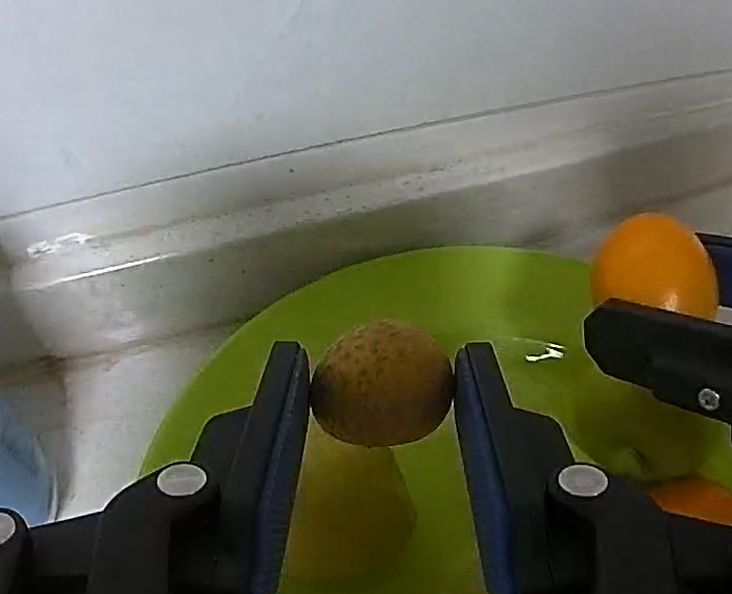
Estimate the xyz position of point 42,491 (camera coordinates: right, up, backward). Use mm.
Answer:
(-98, -63, -172)

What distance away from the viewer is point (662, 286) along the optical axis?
0.14m

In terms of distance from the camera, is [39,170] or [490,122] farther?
[490,122]

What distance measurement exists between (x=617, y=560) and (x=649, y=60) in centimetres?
21.9

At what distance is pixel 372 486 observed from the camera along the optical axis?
156mm

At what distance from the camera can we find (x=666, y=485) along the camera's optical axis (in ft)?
0.55

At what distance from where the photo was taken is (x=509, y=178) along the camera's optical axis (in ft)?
0.76

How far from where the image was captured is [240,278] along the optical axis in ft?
0.73

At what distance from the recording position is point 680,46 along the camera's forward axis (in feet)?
0.74

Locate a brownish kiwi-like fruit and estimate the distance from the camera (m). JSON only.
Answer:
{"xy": [381, 395], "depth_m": 0.117}

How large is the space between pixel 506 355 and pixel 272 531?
0.15 metres

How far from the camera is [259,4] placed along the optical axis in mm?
158

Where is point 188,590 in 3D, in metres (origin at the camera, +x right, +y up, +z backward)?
(-0.022, -0.037, -0.072)

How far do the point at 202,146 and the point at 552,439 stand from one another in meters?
0.14

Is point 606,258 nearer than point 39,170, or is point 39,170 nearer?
point 606,258

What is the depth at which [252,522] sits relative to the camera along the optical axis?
79mm

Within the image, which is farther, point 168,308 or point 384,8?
point 168,308

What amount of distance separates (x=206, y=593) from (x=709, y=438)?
0.15 metres
